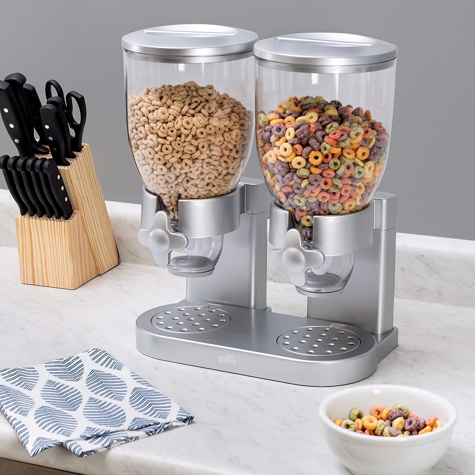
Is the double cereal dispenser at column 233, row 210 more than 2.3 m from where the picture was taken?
No
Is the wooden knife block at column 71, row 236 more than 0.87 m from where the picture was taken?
Yes
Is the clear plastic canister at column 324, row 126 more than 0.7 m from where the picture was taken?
Yes
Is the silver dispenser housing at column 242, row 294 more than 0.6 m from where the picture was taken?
Yes
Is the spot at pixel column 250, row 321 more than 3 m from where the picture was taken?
No
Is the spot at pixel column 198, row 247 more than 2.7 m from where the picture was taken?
No
